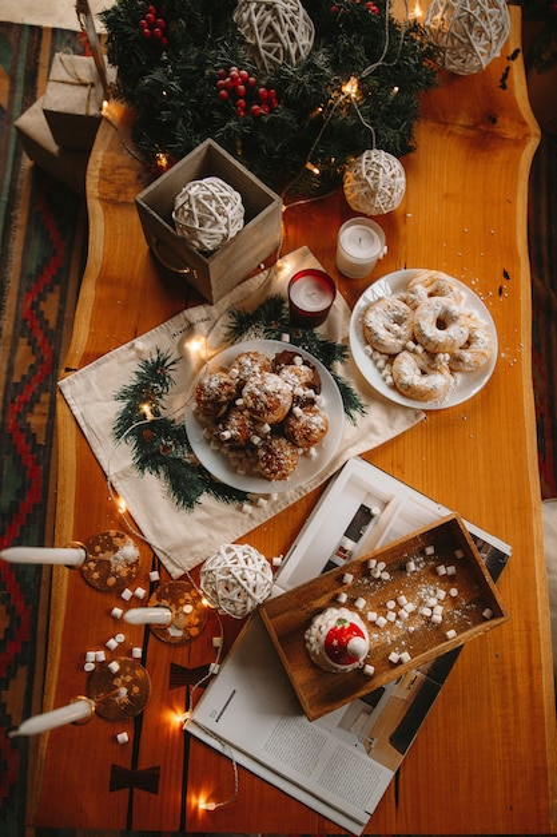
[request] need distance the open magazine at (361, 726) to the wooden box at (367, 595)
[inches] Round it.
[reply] Approximately 6in
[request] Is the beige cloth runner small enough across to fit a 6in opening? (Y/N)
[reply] N
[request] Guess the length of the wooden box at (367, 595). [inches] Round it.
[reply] Approximately 11in
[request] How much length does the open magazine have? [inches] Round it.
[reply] Approximately 16in
